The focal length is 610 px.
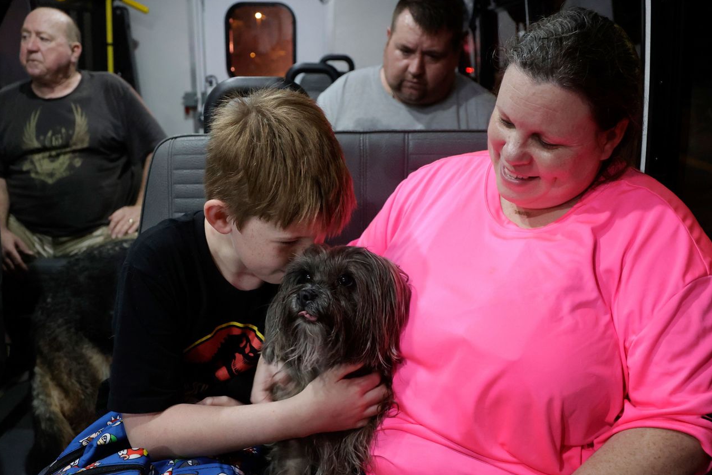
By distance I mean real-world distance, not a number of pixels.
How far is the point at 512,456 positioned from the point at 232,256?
702 millimetres

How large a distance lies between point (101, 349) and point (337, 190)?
1387mm

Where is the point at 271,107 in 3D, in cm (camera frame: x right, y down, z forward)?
(-17, -26, 124)

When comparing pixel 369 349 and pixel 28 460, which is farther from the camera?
pixel 28 460

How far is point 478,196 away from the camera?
129 centimetres

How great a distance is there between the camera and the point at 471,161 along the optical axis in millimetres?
1416

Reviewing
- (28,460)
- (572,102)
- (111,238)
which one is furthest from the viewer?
(111,238)

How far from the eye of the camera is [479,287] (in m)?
1.15

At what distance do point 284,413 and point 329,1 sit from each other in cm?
638

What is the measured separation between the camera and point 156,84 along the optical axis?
7.12 meters

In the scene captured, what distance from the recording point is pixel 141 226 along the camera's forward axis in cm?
184

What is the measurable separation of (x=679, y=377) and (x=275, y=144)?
81 centimetres

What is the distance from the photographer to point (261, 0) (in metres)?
6.96

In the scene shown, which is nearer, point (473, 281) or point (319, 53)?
point (473, 281)

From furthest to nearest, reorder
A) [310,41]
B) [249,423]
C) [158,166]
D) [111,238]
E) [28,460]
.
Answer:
[310,41] → [111,238] → [28,460] → [158,166] → [249,423]

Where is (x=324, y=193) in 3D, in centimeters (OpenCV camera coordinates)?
(-6, -9, 122)

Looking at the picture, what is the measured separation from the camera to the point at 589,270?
107 cm

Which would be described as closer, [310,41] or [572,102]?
[572,102]

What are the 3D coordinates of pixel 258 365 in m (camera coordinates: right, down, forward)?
(-0.23, 0.31, 1.44)

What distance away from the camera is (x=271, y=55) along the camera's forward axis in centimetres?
709

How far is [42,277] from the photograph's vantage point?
2980 mm

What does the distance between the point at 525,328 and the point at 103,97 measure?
9.19 feet

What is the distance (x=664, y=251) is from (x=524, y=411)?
1.17 ft
